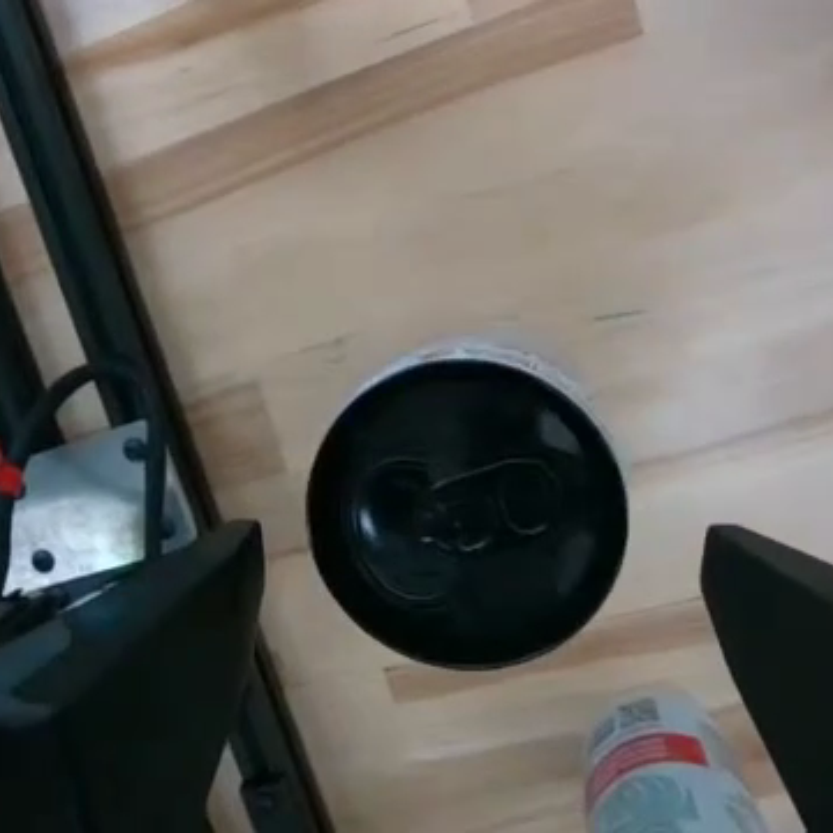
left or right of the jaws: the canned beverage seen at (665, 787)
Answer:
right
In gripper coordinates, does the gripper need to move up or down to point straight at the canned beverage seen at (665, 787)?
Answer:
down
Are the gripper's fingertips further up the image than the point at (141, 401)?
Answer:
no
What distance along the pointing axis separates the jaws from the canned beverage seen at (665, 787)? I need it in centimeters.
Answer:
8.2 cm
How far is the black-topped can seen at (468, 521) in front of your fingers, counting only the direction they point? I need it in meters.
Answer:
0.018 m
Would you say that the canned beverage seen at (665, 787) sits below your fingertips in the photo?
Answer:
yes
